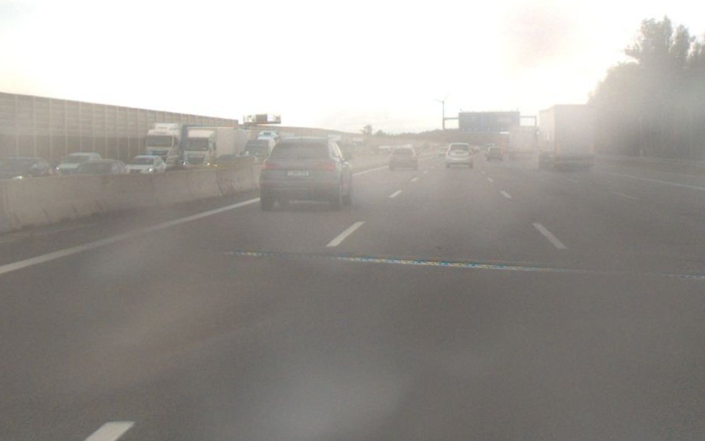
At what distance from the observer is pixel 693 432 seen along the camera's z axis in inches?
261

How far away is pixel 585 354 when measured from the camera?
30.7 ft

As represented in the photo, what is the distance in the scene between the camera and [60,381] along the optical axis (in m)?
8.58

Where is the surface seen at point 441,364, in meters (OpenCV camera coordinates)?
(0.64, 0.98, 8.97)

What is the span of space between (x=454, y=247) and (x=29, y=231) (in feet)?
25.3

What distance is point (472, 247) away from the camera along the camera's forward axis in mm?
18639

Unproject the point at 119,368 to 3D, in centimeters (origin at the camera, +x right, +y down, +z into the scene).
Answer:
(-159, 96, 885)

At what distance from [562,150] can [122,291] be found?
6319cm

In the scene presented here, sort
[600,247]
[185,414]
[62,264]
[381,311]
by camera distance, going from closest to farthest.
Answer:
1. [185,414]
2. [381,311]
3. [62,264]
4. [600,247]

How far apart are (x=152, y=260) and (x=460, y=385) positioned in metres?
9.77

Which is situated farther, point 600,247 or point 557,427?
point 600,247

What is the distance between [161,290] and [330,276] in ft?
7.11

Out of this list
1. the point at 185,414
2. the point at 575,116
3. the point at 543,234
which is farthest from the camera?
the point at 575,116

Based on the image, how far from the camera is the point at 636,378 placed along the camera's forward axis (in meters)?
8.26

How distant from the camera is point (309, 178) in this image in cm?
2700

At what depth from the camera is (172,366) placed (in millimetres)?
9022

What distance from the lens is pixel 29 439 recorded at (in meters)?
6.80

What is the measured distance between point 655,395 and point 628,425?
89cm

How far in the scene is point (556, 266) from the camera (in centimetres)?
1611

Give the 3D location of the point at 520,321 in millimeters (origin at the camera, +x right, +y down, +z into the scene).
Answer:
(1475, 851, 10887)

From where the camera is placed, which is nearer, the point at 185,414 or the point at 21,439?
the point at 21,439

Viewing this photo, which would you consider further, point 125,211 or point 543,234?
point 125,211

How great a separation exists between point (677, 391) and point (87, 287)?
26.7 ft
